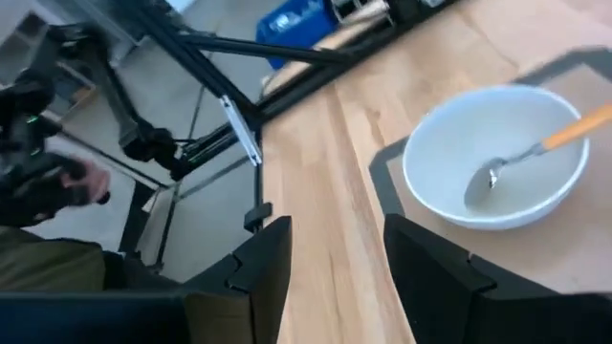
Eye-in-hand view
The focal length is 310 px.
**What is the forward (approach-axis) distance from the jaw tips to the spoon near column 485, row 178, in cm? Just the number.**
22.1

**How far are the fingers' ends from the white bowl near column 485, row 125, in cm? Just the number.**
29.2

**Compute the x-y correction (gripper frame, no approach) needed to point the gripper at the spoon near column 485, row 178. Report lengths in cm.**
18.5 right and 6.8 down

